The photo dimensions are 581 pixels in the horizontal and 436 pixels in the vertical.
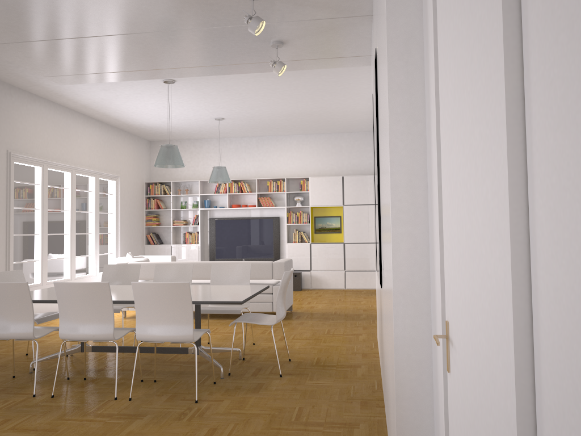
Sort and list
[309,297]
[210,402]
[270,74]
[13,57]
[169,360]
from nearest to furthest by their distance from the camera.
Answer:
1. [210,402]
2. [169,360]
3. [13,57]
4. [270,74]
5. [309,297]

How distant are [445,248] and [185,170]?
10845mm

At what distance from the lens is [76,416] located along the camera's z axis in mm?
3601

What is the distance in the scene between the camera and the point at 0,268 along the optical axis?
7066 millimetres

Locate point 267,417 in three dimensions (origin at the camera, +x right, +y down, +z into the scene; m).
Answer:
(-0.16, 1.47, 3.53)

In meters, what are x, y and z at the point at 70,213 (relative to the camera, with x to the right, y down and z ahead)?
(-3.85, 0.10, 8.79)

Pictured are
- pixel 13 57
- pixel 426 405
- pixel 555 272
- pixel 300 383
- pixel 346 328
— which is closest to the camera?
pixel 555 272

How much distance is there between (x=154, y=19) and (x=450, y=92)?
3996 millimetres

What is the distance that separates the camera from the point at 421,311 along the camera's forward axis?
221 cm

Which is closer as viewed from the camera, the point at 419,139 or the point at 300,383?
the point at 419,139

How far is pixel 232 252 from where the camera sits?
11.6 metres

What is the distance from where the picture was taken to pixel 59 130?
8.51 metres

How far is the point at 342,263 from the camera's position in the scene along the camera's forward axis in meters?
11.0

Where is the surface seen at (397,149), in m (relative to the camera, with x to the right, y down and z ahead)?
(0.48, -0.26, 2.25)

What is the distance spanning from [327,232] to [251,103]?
3.86 m

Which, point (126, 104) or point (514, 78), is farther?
point (126, 104)

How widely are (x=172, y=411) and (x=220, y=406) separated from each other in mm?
353

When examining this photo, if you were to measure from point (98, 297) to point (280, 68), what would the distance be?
2930mm

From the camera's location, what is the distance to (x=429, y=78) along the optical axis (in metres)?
2.08

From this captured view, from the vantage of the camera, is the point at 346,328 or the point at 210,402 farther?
the point at 346,328

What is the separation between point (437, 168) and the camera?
5.62 feet

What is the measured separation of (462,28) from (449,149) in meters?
0.37

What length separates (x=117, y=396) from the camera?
403cm
